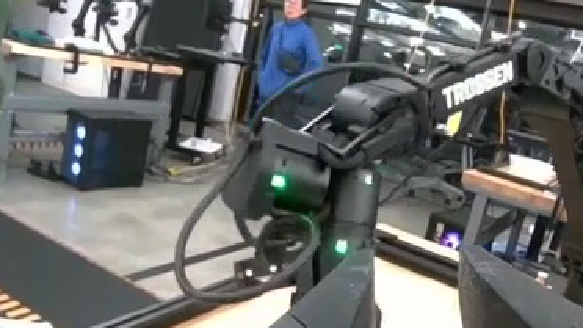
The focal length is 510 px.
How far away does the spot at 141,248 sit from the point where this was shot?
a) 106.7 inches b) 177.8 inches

a

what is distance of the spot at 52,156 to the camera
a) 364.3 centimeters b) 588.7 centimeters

a

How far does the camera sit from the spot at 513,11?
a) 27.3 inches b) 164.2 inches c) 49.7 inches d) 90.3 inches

b

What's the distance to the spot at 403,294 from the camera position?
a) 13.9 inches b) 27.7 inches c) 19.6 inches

b

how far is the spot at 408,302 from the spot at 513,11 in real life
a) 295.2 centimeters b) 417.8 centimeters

b

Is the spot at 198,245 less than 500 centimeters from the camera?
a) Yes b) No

a

